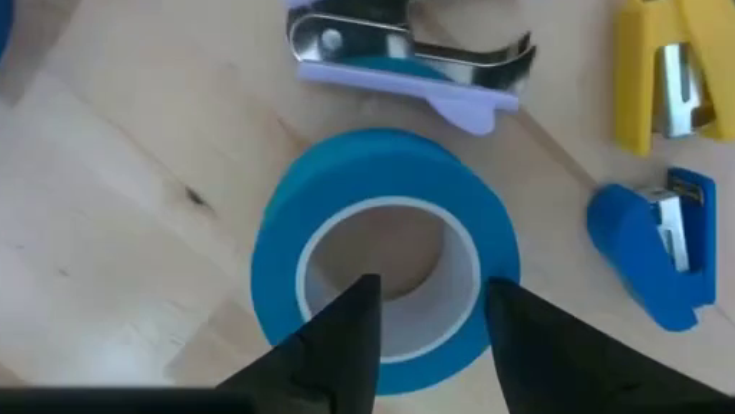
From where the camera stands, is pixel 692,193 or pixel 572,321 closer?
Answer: pixel 572,321
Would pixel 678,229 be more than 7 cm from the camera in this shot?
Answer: yes
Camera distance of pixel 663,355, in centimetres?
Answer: 13.1 cm
